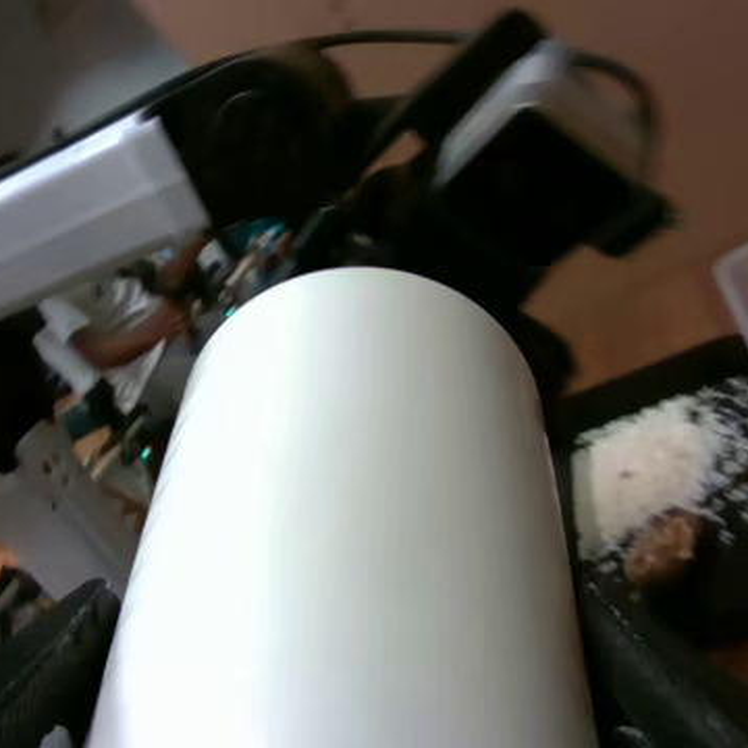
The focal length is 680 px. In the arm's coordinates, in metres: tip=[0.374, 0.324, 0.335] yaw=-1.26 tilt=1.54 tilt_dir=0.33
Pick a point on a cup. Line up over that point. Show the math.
Cup: at (362, 478)
Going straight down, the gripper lands at: (343, 618)
Gap right in the picture ≈ 0.016 m
Gap up in the picture ≈ -0.002 m
Picture right, in the arm's axes = (cos(yaw), sin(yaw)) = (cos(-1.26), sin(-1.26)) = (0.306, -0.952)
Picture up, in the arm's axes = (-sin(yaw), cos(yaw)) = (0.952, 0.306)
Move = gap right × picture right + gap up × picture up = 0.016 × (0.306, -0.952) + (-0.002) × (0.952, 0.306) = (0.003, -0.016) m
Target = tip + move = (0.374, 0.324) + (0.003, -0.016) = (0.377, 0.308) m
Distance to move = √(0.003² + (-0.016)²) = 0.016 m
Lined up to begin with (within 0.02 m)? 0.016 < 0.02, so yes
